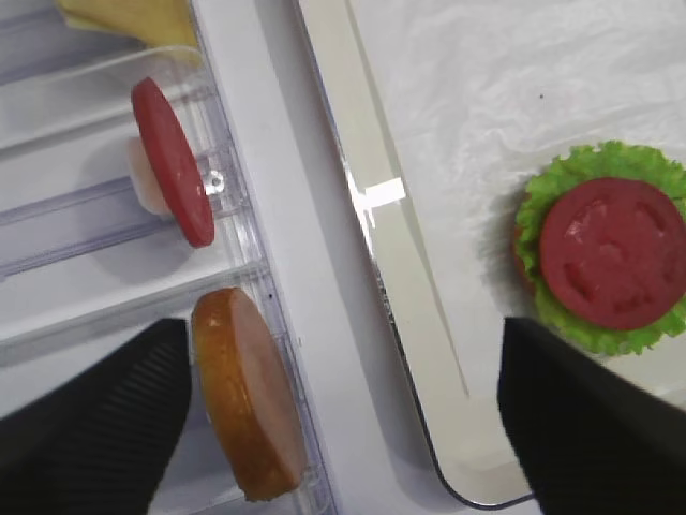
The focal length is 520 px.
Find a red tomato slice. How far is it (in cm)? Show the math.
Pixel: (613, 236)
Endpoints: (613, 178), (613, 328)
Size in pixels = 328 - 178 = 150 px
True size ≈ 8.0 cm
Depth = focal length * true size / size in pixels = 520 * 8.0 / 150 = 27.7 cm
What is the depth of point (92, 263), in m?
0.301
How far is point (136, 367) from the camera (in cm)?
9.3
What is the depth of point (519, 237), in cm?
28.8
